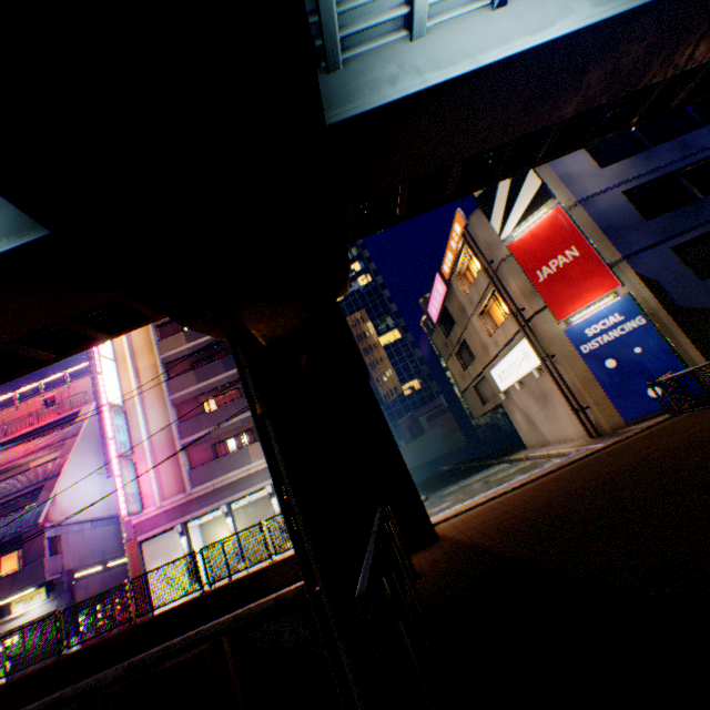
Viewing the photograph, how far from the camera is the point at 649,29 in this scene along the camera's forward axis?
7.29 meters

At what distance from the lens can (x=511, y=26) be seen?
22.4 ft

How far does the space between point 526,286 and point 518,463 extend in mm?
9515

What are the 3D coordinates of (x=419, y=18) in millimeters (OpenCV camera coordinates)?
(1201, -6232, 6570)

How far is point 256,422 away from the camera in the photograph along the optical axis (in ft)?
32.7

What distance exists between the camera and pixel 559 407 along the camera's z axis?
17203 millimetres

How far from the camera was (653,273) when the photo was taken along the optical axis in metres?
13.4

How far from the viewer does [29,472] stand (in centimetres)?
2531

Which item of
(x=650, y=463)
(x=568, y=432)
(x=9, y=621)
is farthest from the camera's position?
(x=9, y=621)

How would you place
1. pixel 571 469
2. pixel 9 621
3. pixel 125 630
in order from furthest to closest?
1. pixel 9 621
2. pixel 125 630
3. pixel 571 469

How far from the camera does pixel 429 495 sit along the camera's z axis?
22.6m

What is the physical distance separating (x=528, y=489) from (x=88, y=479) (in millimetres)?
29283

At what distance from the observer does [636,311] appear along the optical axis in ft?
44.2

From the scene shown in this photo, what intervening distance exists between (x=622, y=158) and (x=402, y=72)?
15026 mm

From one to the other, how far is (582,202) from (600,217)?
3.19ft

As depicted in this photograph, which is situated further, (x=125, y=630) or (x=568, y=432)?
(x=568, y=432)

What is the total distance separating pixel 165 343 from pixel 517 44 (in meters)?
25.1

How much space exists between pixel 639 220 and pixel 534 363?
710 cm

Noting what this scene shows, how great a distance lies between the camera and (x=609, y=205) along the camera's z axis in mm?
14539

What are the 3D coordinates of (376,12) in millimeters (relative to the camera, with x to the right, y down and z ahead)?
(400, -6323, 6559)

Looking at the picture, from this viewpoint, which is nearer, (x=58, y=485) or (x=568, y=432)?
(x=568, y=432)

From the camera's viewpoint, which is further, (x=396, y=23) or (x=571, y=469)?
(x=571, y=469)

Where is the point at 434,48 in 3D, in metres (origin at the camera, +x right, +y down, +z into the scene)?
(1.52, -5.88, 6.80)
